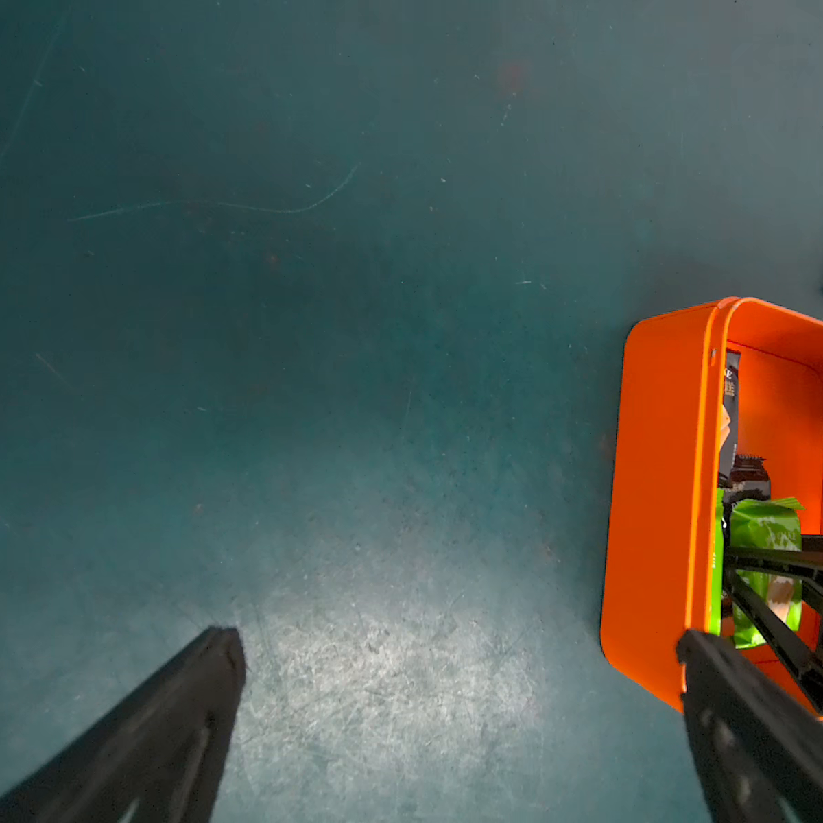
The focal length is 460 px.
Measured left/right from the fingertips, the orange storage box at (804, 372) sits 22.9cm right.
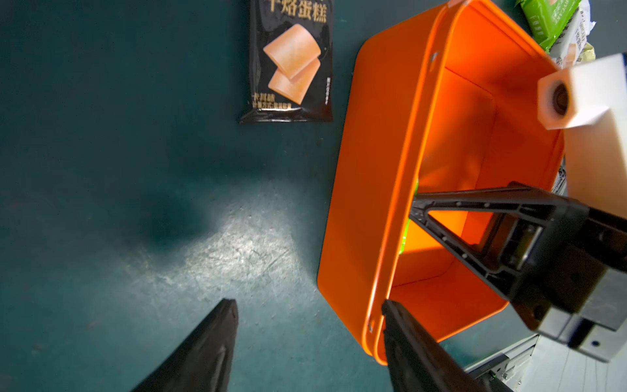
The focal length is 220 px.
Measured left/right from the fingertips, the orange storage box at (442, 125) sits 11.2cm right.
